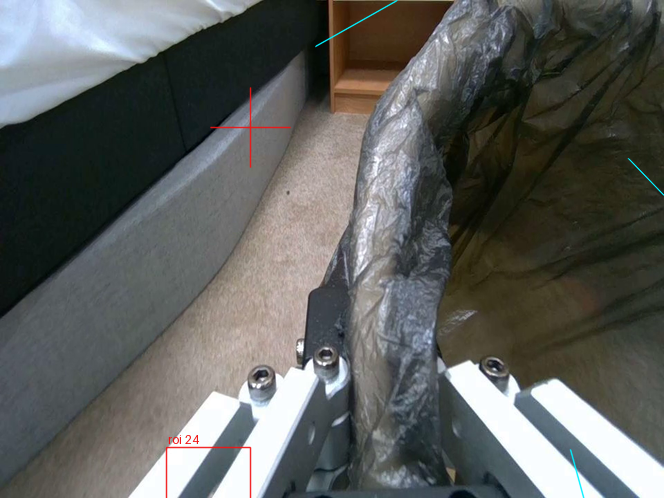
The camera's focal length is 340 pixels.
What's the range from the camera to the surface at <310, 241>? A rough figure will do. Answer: That's 74 cm.
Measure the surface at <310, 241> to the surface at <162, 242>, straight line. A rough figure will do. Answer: That's roughly 30 cm.
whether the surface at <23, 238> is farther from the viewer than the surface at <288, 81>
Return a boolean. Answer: False
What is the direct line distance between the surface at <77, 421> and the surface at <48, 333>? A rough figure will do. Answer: That's roughly 13 cm.
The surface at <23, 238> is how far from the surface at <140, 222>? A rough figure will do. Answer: About 15 cm.
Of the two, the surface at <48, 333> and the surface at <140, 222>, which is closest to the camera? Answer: It looks like the surface at <48, 333> is nearer.
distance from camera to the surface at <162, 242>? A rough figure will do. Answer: 54 cm, roughly.
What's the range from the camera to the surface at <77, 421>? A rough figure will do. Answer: It's about 49 cm away.
